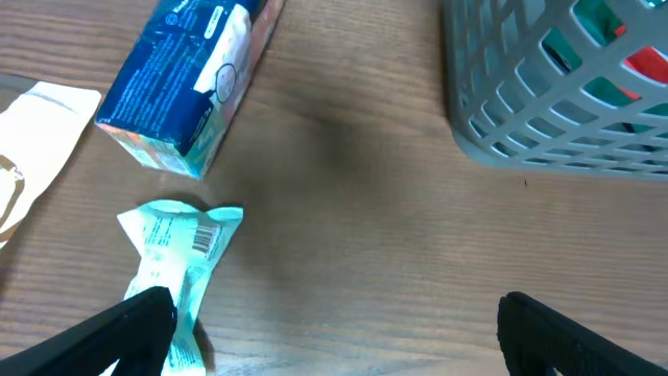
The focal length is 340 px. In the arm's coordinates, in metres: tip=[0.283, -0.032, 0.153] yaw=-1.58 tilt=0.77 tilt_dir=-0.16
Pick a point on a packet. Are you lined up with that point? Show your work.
Packet: pixel (47, 110)
Spot straight below the gripper: (302, 299)
Error right in the image ≈ -0.195 m
Error up in the image ≈ 0.132 m
Image right, in the arm's axes = (cos(yaw), sin(yaw)) = (cos(-1.58), sin(-1.58)) = (-0.009, -1.000)
Image up, in the arm's axes = (-sin(yaw), cos(yaw)) = (1.000, -0.009)
Move = error right * image right + error up * image up = -0.195 * (-0.009, -1.000) + 0.132 * (1.000, -0.009) = (0.134, 0.194) m
Target = tip + move = (0.283, -0.032) + (0.134, 0.194) = (0.417, 0.162) m
Distance to move = sqrt(0.134^2 + 0.194^2) = 0.236 m
Lined up (within 0.02 m)? 0.236 >= 0.02, so no
